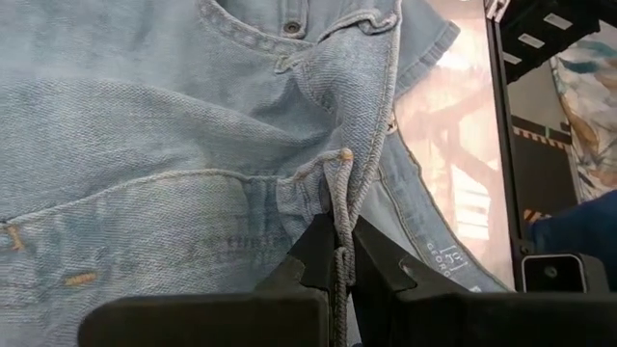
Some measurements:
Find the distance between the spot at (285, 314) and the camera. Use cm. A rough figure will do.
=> Depth: 3 centimetres.
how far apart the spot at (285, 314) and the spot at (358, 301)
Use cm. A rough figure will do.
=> They're about 5 centimetres apart.
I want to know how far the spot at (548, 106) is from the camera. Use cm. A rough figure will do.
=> 178 centimetres.
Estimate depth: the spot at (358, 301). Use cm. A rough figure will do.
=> Looks like 8 centimetres.
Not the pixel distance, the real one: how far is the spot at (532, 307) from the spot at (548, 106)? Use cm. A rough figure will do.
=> My estimate is 224 centimetres.
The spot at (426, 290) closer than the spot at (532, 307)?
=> no
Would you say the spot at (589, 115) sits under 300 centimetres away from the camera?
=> yes
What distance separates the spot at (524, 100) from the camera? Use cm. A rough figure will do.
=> Somewhere near 172 centimetres.
